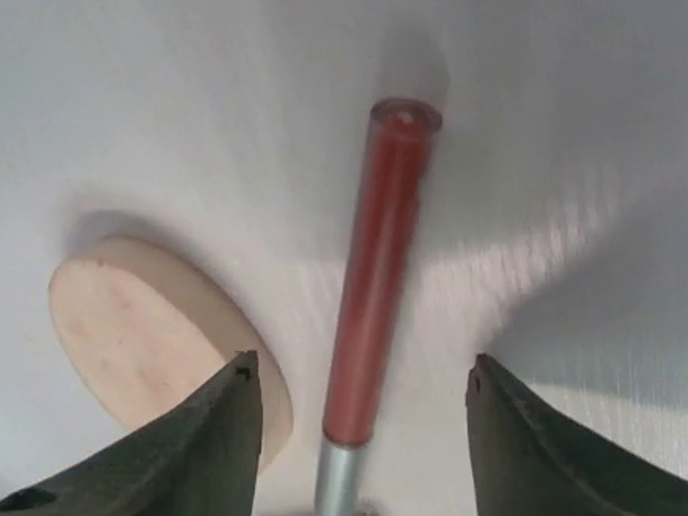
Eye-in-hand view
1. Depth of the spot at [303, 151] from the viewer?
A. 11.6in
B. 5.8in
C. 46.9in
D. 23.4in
B
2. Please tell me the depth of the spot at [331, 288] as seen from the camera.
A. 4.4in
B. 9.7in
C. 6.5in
C
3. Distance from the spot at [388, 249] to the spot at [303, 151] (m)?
0.029m.
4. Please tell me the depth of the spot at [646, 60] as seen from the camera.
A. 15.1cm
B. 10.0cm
B
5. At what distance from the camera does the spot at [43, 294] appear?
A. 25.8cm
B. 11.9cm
A
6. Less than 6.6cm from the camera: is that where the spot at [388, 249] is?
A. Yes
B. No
B
